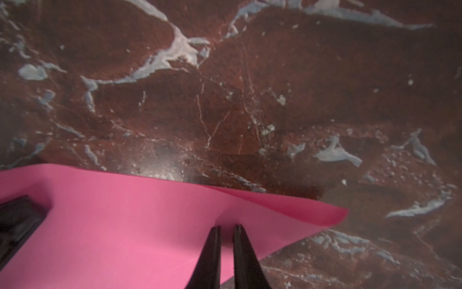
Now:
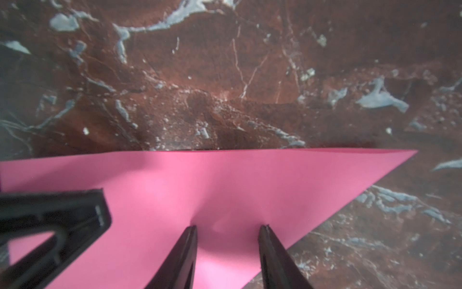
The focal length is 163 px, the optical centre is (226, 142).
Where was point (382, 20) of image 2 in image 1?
[338, 84]
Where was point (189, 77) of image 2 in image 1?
[155, 127]
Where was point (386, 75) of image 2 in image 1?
[341, 133]
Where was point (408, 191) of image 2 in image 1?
[362, 235]
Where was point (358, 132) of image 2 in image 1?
[316, 182]
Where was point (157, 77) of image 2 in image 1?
[125, 126]
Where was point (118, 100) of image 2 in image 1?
[86, 145]
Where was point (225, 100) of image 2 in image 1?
[190, 149]
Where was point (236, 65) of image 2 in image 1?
[200, 119]
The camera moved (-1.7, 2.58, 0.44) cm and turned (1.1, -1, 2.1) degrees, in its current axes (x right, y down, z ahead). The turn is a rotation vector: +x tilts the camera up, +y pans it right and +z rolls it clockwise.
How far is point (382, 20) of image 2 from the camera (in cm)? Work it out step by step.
In image 1: (338, 84)
Lens distortion: small, but non-square pixels can throw off triangulation
Estimated depth ≈ 7.5 cm
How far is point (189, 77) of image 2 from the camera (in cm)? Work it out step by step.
In image 1: (155, 127)
Lens distortion: small, but non-square pixels can throw off triangulation
Estimated depth ≈ 8.1 cm
